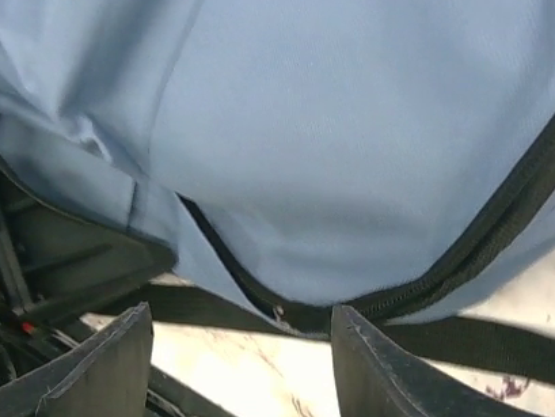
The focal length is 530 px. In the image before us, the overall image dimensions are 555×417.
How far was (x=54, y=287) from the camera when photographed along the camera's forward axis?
284 mm

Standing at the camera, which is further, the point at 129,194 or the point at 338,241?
the point at 129,194

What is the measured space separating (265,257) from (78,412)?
169 millimetres

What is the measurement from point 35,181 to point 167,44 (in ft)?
0.514

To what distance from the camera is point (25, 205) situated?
0.944ft

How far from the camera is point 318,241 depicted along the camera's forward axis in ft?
0.758

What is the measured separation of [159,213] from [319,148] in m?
0.124

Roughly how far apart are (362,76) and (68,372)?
0.157m

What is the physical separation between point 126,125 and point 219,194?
57mm

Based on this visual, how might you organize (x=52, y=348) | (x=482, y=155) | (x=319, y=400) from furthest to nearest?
(x=52, y=348)
(x=319, y=400)
(x=482, y=155)

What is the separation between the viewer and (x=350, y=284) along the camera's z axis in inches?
9.02

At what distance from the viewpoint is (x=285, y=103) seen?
0.224 metres

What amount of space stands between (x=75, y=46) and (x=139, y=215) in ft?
0.368

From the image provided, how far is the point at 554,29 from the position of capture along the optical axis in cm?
16.8

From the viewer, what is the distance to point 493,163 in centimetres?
18.0

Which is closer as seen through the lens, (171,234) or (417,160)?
(417,160)

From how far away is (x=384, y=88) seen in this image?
0.204 meters

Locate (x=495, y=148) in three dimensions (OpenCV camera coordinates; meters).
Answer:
(0.072, -0.019, 0.179)

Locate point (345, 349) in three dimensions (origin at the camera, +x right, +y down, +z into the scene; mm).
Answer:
(16, 33, 123)

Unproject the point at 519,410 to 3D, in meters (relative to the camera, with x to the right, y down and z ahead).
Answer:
(0.035, 0.029, 0.076)

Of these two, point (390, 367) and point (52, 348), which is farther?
point (52, 348)

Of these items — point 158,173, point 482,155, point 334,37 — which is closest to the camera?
point 482,155

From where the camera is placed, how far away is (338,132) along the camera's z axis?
0.214m
